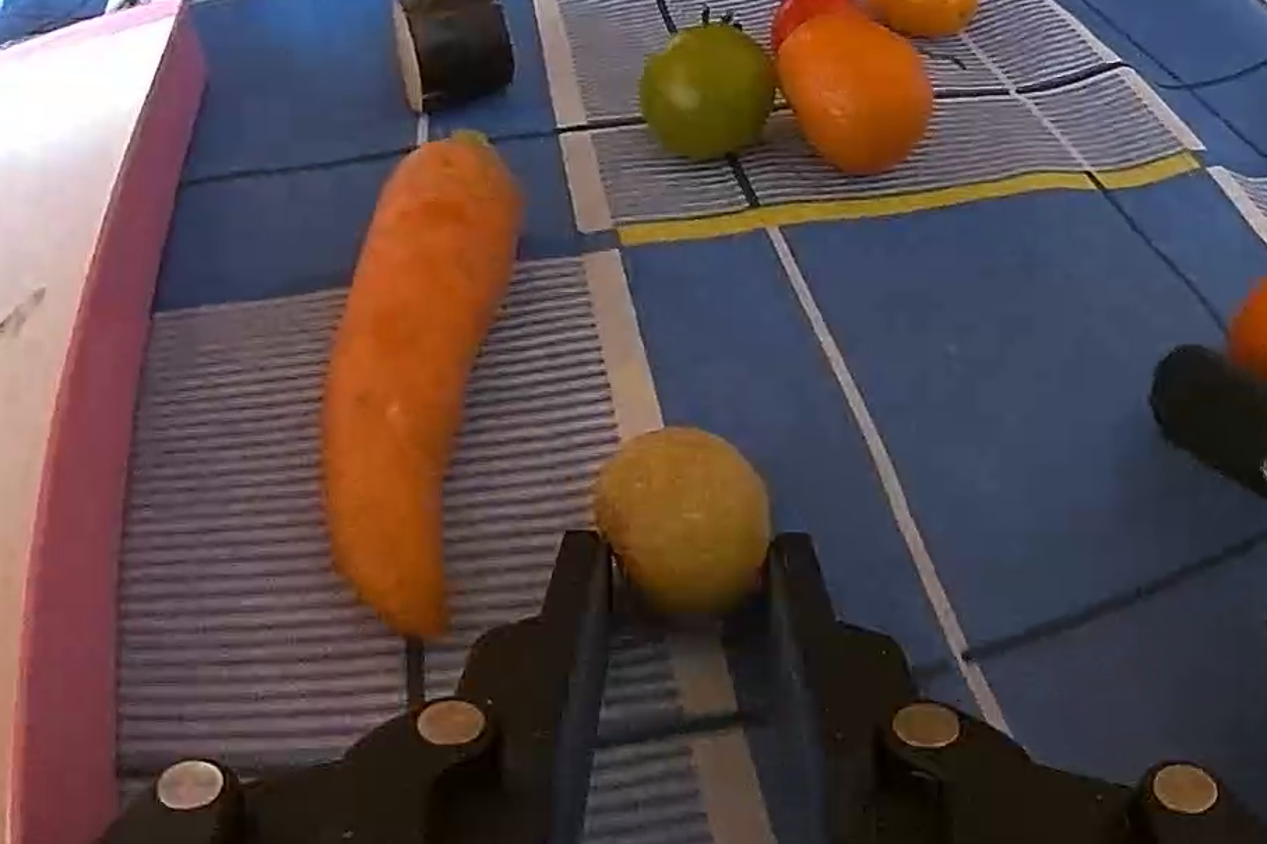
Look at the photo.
If this image were shown on a transparent display and viewed from its back, is the long orange carrot to the left or right of the yellow-green fruit at (676, 498)?
[A] right
[B] left
[A]
Relative to the long orange carrot, is steering to the left a move toward or away from it?
[A] toward
[B] away from
[A]
If the robot must leave behind whichever item appears nearer the bottom of the photo, which of the long orange carrot or the yellow-green fruit at (676, 498) does it take?
[A] the long orange carrot
[B] the yellow-green fruit
[A]
Using the usual image convention with the origin at the top-left corner, which has a greater row index: the long orange carrot or the yellow-green fruit at (676, 498)?
[A] the yellow-green fruit
[B] the long orange carrot
[A]
